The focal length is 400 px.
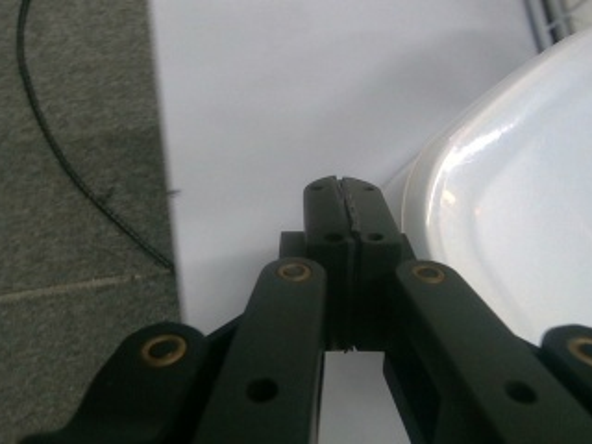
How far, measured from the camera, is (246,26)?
153mm

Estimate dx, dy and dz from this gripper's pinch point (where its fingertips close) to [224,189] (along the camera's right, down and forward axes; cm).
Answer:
(-3.3, -0.7, 3.3)

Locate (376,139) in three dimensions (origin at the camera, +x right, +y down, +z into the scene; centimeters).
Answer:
(3.2, -3.2, 15.6)

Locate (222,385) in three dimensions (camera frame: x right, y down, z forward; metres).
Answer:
(-0.010, 0.021, 0.053)

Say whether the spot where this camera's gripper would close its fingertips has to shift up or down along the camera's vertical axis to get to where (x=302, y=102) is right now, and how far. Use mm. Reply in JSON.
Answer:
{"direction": "up", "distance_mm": 41}

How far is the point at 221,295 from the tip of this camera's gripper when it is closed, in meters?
0.05

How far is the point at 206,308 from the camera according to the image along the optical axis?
0.438ft

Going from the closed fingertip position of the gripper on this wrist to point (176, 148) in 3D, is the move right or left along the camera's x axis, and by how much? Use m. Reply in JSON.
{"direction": "left", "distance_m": 0.050}

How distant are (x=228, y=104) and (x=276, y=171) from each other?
0.098ft

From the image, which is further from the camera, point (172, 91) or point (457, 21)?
point (457, 21)

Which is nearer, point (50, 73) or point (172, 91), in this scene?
point (172, 91)

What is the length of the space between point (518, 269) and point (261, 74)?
0.12 meters

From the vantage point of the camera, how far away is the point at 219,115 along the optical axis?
0.14 m

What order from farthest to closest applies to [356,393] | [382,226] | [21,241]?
[21,241], [356,393], [382,226]

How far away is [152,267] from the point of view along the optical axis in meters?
0.77

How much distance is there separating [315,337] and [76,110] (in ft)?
2.89

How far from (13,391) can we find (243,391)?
2.756 ft

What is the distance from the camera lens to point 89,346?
726 millimetres

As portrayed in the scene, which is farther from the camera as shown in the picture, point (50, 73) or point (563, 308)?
point (50, 73)

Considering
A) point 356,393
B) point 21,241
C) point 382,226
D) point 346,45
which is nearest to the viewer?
point 382,226

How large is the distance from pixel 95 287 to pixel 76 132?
11.84 inches

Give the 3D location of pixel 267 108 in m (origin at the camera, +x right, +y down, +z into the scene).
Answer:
(-0.010, -0.042, 0.149)

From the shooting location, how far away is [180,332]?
0.211ft

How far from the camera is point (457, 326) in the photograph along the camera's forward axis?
62mm

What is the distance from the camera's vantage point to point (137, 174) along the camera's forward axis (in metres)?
0.79

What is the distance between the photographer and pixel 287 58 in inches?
6.07

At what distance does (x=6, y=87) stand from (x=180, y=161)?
0.84 m
